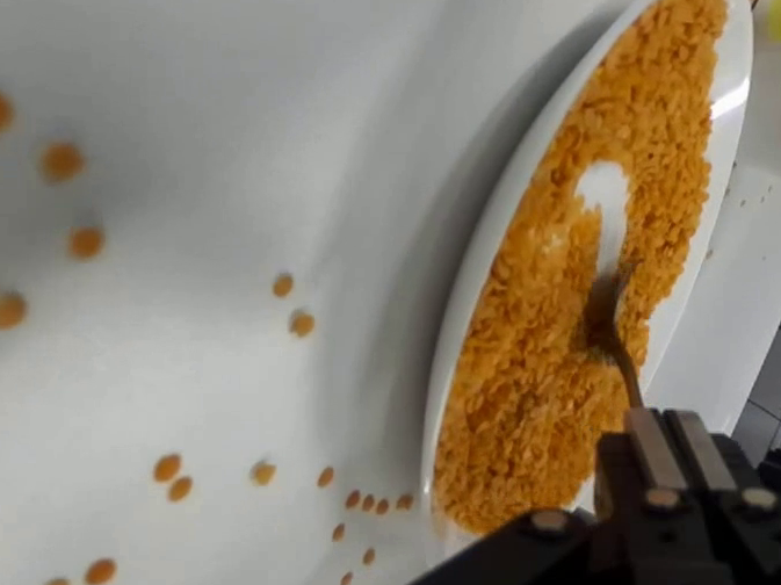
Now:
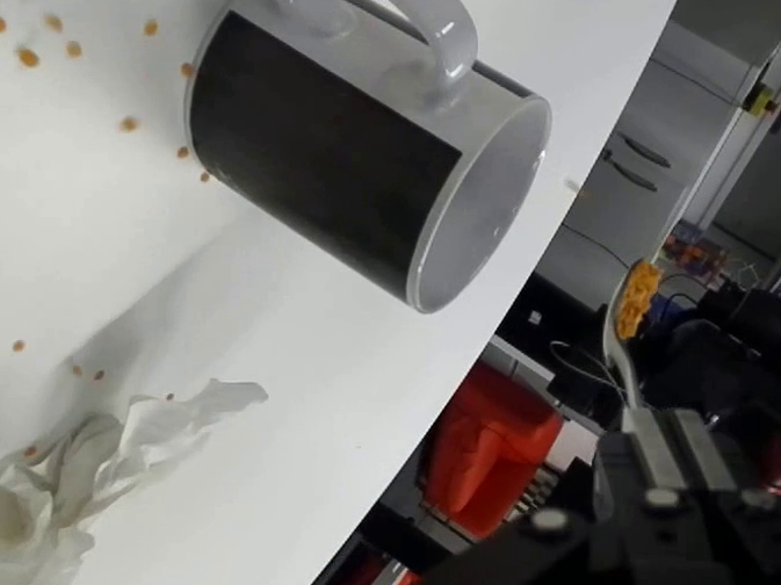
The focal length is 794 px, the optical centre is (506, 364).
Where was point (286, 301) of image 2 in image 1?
out of view
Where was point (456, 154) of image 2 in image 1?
out of view
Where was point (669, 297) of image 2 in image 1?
out of view
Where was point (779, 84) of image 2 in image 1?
out of view
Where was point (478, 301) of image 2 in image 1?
hidden
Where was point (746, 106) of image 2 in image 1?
out of view
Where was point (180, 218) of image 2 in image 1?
out of view
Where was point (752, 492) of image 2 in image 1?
on the gripper
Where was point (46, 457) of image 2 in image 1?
out of view
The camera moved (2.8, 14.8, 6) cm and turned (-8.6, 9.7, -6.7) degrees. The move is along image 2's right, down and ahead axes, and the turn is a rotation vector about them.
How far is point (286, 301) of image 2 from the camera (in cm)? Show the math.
Same point in image 1: out of view, so can't triangulate
Depth by eye: about 41.8 cm
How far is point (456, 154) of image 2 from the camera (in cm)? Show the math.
Same point in image 1: out of view, so can't triangulate
Depth by eye: about 24.1 cm
